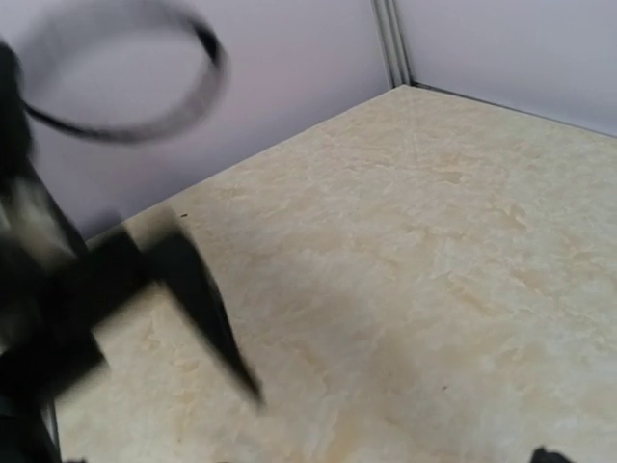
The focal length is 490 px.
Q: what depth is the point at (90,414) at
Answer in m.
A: ~0.423 m
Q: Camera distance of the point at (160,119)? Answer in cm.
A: ~77.0 cm
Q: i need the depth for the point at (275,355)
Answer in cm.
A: ~42.6 cm
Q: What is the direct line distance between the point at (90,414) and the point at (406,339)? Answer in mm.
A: ~298 mm
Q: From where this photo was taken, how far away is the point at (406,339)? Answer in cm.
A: ~39.8 cm
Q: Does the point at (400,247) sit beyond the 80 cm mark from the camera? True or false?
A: false
